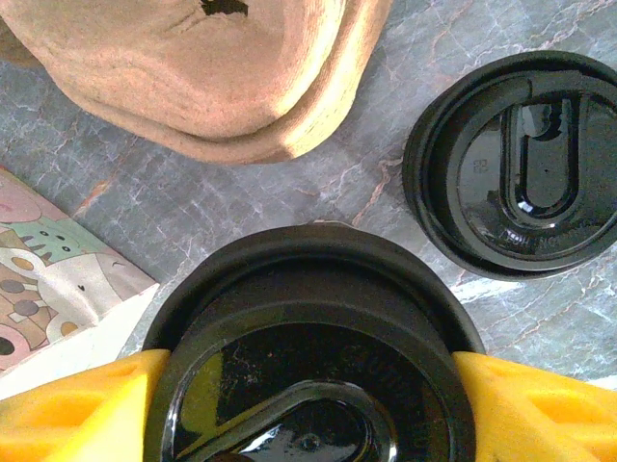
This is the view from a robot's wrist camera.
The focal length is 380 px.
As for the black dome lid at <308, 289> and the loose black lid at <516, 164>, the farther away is the loose black lid.
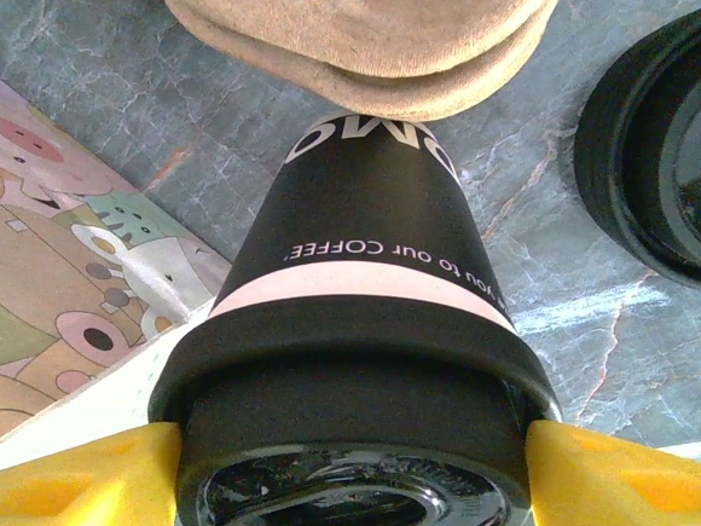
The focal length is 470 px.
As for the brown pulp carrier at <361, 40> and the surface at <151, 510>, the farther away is the brown pulp carrier at <361, 40>.
